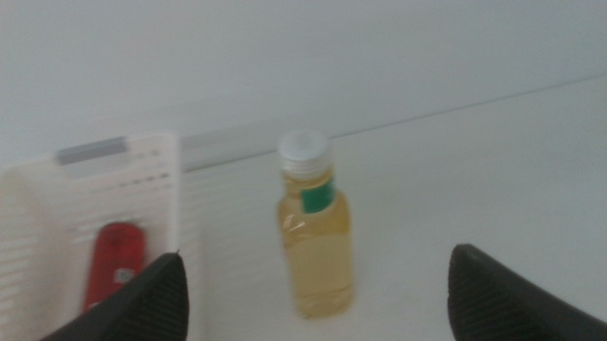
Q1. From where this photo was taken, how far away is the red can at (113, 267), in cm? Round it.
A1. Approximately 45 centimetres

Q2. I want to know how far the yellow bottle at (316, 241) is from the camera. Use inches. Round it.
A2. Approximately 13 inches

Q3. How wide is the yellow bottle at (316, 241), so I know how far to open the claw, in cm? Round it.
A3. Approximately 6 centimetres

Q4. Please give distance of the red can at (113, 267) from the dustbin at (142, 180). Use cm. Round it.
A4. Approximately 10 centimetres

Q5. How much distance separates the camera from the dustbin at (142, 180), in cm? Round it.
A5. Approximately 48 centimetres

